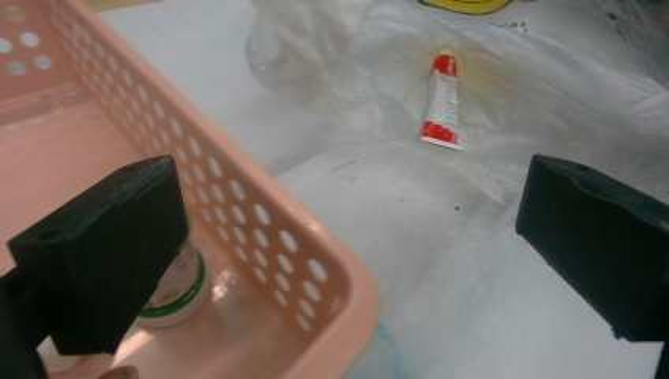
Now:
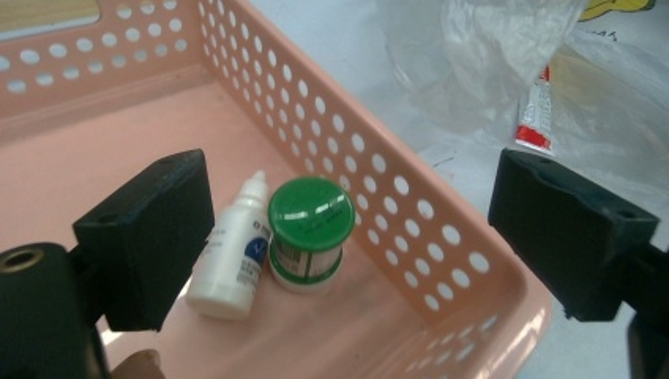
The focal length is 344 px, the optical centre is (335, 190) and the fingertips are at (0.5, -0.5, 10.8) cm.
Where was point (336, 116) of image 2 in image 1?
[192, 139]
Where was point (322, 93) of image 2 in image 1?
[176, 115]
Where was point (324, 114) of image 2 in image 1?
[182, 138]
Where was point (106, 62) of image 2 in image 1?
out of view
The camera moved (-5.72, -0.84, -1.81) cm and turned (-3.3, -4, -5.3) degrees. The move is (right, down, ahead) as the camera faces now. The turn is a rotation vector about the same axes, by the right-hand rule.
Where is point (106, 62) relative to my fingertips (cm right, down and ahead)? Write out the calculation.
Same point in image 1: out of view, so can't triangulate
Depth by eye ≈ 23.4 cm
Right of the camera ≈ -15.7 cm
Down from the camera ≈ -8.8 cm
From the fingertips = (right, down, depth) - fingertips = (-15.7, -8.8, 23.4) - (0.5, -0.5, 10.8) = (-16.2, -8.3, 12.6) cm
Would closing now pinch that exact spot? no
